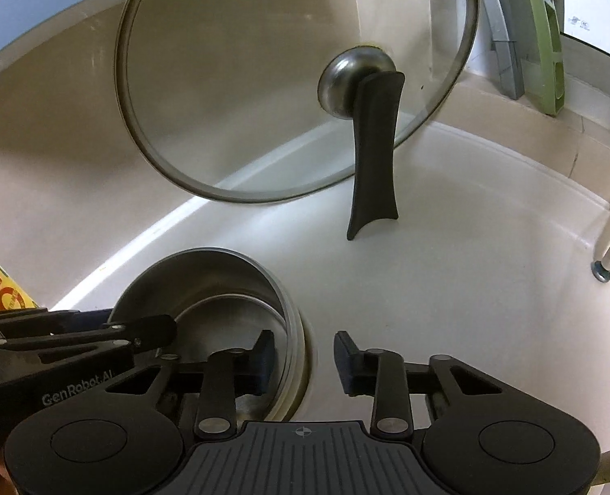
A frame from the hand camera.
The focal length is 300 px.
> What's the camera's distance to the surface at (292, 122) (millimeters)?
Around 325 mm
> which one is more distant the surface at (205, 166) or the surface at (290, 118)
The surface at (290, 118)
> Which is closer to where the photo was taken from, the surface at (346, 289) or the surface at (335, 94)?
The surface at (335, 94)
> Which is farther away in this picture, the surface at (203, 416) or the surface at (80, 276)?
The surface at (80, 276)
